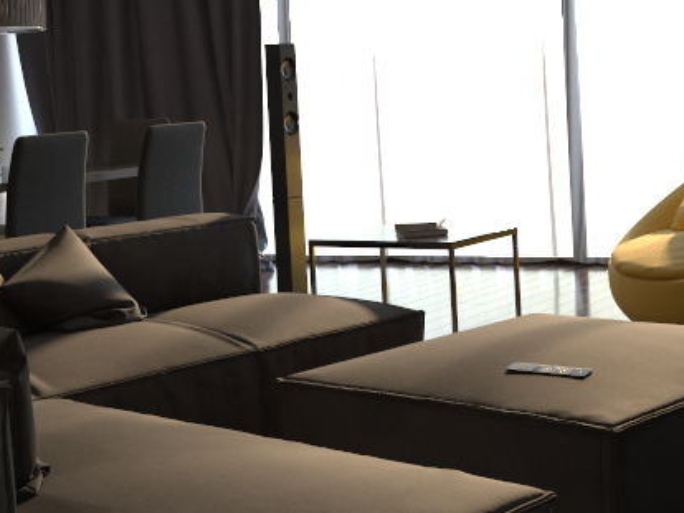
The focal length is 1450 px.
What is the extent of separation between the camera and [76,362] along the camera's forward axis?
3941mm

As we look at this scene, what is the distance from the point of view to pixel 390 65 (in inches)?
340

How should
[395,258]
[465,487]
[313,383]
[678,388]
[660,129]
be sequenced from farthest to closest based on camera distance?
1. [395,258]
2. [660,129]
3. [313,383]
4. [678,388]
5. [465,487]

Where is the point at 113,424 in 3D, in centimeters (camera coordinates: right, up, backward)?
(-48, -35, -322)

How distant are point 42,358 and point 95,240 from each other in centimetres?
87

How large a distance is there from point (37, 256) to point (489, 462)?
181 centimetres

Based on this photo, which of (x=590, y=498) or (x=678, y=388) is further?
(x=678, y=388)

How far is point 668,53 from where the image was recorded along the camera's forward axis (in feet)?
25.5

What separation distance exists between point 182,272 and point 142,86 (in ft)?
15.2

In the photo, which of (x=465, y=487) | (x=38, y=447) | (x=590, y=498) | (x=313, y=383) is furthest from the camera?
(x=313, y=383)

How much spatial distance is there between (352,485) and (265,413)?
61.9 inches

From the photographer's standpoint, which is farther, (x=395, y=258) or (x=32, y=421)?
(x=395, y=258)

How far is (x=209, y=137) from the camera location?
30.0ft

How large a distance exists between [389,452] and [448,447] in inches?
7.4

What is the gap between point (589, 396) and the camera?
322cm

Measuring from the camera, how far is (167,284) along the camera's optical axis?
489 cm

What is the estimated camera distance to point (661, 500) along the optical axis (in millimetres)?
3118

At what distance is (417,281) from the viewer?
26.2ft

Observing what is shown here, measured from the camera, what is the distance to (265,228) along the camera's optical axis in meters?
9.13

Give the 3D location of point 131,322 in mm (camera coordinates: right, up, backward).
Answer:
(-609, -186, -4411)

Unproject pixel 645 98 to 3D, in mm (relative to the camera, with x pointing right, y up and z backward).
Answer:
(1670, 868, -7872)

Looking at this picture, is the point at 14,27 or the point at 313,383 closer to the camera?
the point at 313,383

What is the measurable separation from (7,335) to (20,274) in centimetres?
178
